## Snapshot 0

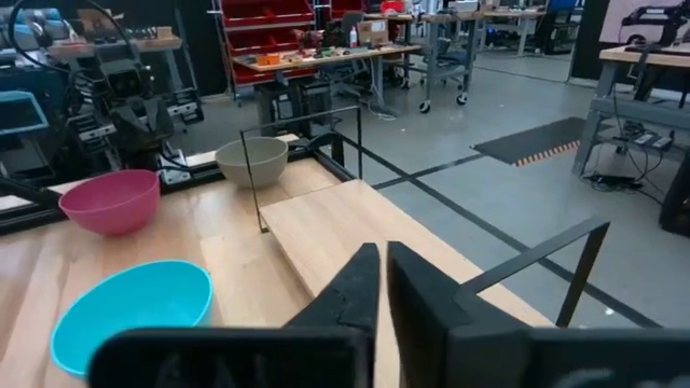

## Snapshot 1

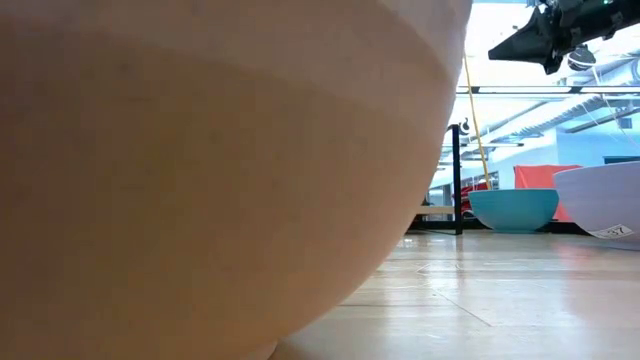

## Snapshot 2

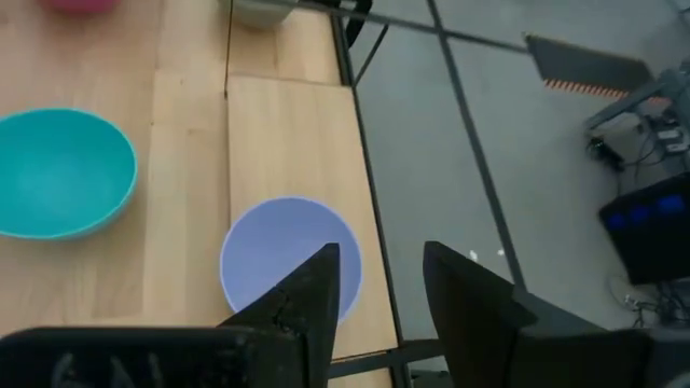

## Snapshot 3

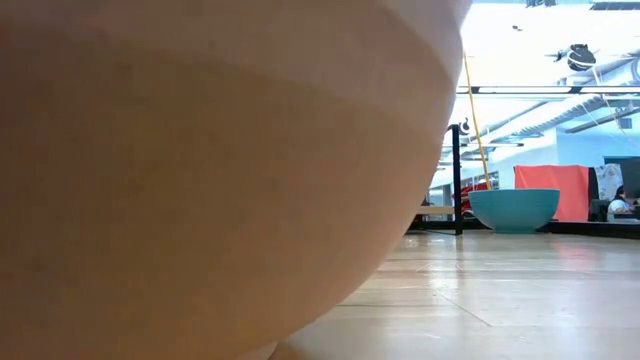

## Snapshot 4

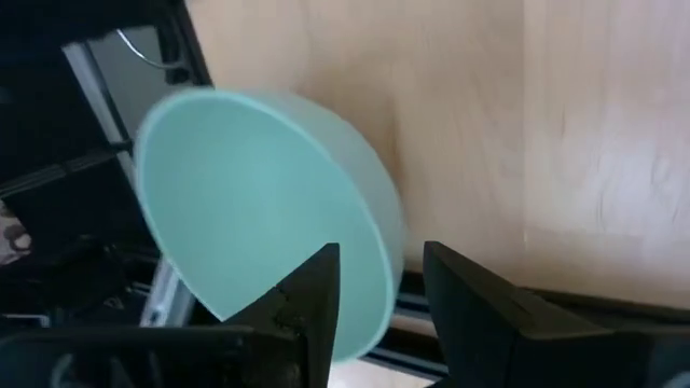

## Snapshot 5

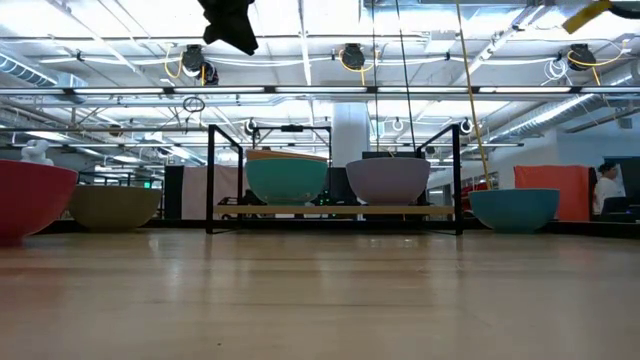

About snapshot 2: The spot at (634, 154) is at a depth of 2.27 m.
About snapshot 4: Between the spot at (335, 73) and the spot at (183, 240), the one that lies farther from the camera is the spot at (183, 240).
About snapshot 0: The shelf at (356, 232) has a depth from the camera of 0.51 m.
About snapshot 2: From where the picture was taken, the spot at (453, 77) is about 2.04 m away.
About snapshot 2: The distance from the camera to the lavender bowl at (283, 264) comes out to 0.42 m.
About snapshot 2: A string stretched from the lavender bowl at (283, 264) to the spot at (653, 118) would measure 2.67 m.
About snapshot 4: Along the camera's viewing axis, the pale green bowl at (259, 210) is 0.22 m out.
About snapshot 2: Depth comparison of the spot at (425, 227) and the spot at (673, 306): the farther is the spot at (673, 306).
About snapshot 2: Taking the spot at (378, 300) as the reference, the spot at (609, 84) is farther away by 2.16 m.
